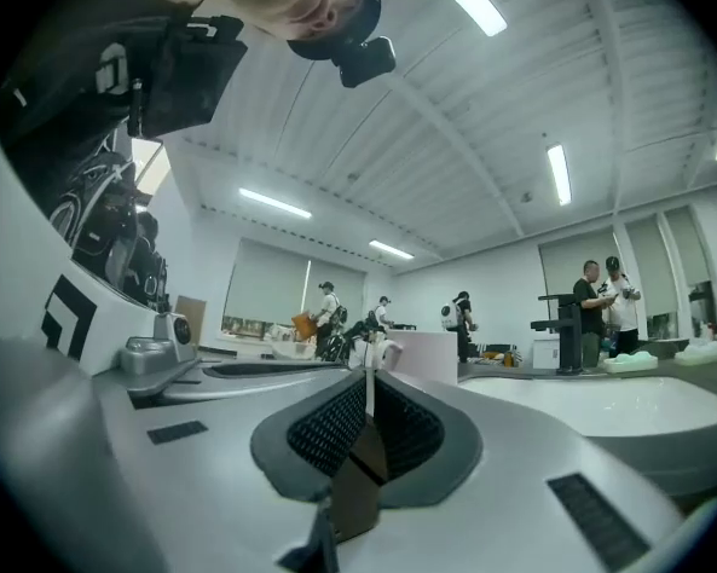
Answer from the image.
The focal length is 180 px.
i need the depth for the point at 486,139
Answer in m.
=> 1.401
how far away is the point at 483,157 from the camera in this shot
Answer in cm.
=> 163.6
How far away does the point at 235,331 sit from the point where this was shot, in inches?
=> 138.2
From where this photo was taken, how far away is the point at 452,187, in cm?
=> 223.4
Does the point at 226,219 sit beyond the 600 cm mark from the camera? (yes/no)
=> no
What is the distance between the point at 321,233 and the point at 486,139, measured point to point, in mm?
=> 3519
